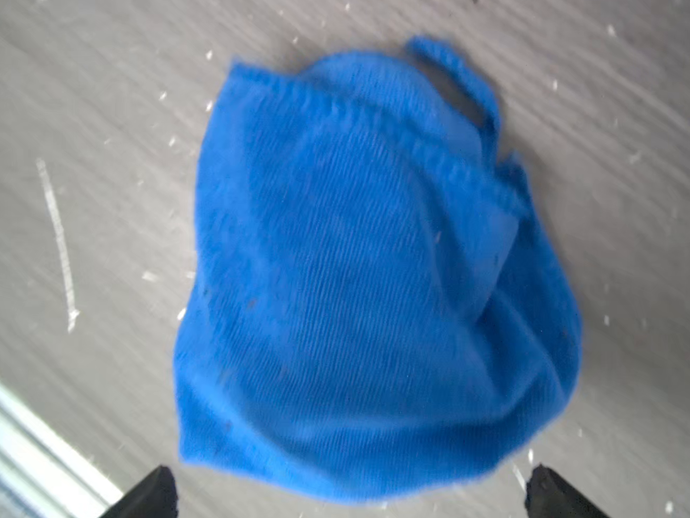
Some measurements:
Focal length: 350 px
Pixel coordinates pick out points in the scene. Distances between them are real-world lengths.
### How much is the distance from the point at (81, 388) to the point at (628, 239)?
26.5 centimeters

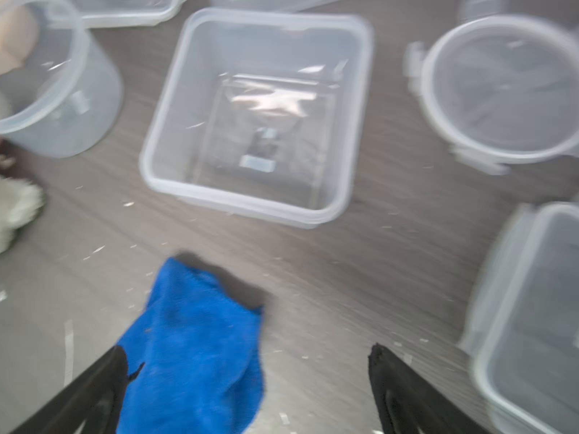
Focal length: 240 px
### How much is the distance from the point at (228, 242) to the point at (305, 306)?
9.8 centimeters

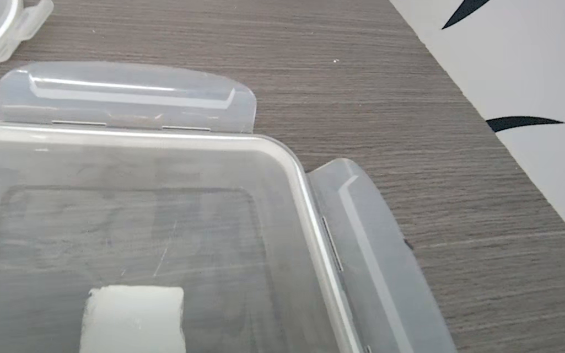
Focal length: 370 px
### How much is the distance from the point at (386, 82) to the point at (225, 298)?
20.3 centimeters

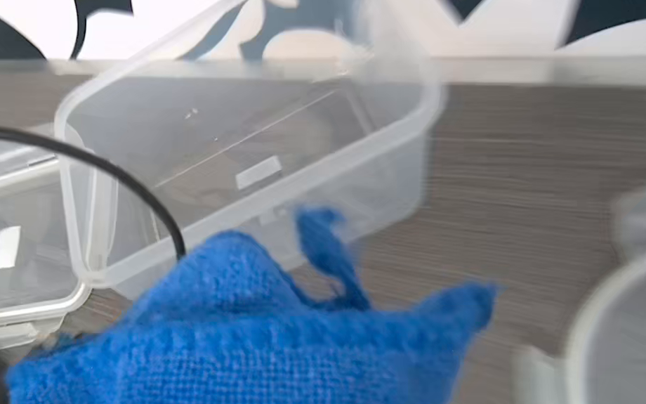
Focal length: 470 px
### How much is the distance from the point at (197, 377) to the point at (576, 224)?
29.7 centimeters

